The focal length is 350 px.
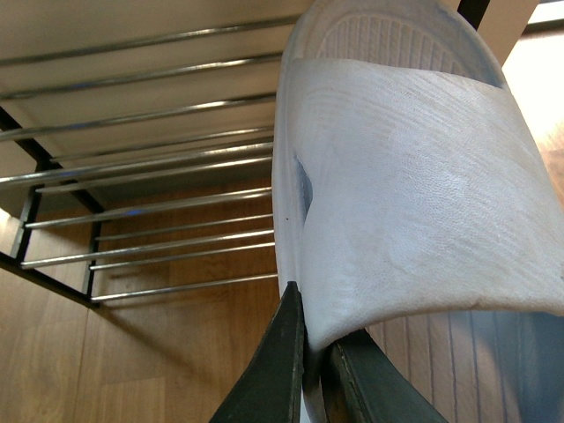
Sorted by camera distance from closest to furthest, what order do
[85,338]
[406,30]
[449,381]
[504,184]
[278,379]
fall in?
[278,379] → [504,184] → [449,381] → [406,30] → [85,338]

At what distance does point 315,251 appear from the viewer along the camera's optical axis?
7.9 centimetres

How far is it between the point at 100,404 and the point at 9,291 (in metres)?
0.274

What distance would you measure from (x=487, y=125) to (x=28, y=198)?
0.606 metres

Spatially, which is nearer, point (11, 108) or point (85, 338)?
point (11, 108)

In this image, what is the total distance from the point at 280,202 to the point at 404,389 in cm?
6.5

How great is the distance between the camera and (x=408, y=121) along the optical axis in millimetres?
90

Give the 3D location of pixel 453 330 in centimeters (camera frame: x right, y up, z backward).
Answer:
(6.3, -4.2, -12.7)

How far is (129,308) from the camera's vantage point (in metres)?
0.608

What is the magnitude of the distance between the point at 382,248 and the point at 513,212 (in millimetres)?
34

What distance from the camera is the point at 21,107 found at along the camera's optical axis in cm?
44.5

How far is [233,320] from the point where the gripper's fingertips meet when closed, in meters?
0.528

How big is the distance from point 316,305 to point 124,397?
594mm

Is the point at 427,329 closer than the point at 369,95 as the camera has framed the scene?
No

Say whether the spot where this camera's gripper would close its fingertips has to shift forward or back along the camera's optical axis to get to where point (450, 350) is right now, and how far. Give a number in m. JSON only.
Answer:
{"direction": "forward", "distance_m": 0.024}

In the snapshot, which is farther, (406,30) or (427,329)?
(406,30)

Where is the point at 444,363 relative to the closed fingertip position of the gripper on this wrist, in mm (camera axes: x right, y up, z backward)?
(50, -30, -23)

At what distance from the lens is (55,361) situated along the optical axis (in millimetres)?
569

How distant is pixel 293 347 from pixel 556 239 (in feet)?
0.218

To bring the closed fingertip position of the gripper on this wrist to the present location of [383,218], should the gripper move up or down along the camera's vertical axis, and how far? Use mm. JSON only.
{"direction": "up", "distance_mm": 22}

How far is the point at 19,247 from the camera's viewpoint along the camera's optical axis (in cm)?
50.1

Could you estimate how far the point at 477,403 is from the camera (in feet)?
0.392

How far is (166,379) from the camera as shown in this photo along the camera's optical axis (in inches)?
21.76

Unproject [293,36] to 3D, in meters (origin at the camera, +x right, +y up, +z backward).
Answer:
(0.005, 0.069, -0.134)

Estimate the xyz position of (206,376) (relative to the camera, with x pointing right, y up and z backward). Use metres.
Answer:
(-0.120, -0.255, -0.554)

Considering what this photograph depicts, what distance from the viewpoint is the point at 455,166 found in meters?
0.083

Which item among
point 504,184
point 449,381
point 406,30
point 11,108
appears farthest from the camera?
point 11,108
